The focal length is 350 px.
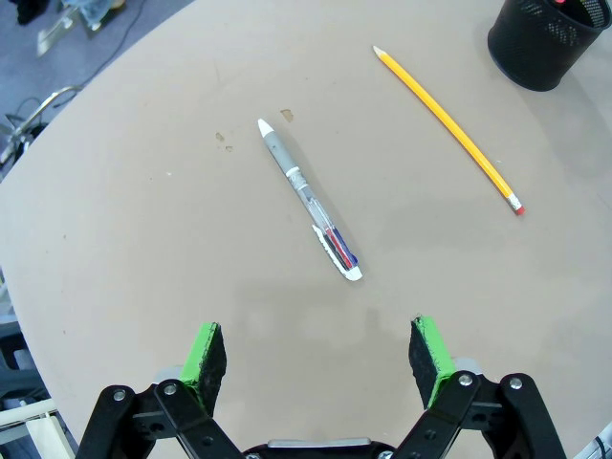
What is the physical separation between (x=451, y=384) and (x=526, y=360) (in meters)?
0.185

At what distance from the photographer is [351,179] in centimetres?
25.4

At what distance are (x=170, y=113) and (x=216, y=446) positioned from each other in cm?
28.3

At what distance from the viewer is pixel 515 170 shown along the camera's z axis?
0.235 m

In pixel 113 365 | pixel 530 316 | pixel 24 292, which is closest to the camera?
pixel 530 316

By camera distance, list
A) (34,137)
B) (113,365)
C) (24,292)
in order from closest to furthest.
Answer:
(113,365), (24,292), (34,137)

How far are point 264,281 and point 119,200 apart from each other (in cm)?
15.6

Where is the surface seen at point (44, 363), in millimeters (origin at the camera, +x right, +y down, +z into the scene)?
(-283, 142, 281)

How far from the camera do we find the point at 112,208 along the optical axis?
0.931ft

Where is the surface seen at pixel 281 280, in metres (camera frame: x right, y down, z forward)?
(-0.017, 0.035, 0.253)

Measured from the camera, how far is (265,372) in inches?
9.74

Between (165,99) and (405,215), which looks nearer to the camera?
(405,215)

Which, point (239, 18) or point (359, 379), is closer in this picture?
point (359, 379)

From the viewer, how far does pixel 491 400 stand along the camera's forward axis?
88 millimetres

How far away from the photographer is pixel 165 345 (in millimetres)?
262

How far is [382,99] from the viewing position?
0.844 feet

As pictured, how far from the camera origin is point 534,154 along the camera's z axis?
9.19 inches

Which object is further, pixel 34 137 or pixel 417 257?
pixel 34 137

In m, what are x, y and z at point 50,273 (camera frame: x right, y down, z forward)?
(-0.263, 0.042, 0.290)

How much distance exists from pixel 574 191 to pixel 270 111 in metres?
0.263

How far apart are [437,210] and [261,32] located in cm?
22.0

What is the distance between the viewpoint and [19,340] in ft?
3.592

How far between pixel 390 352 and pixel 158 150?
253 millimetres
